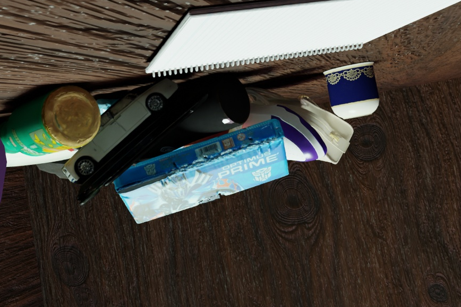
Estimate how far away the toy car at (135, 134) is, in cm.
58.6
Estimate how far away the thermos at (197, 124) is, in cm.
72.3
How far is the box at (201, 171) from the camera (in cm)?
70.0
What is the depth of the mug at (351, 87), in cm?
87.3
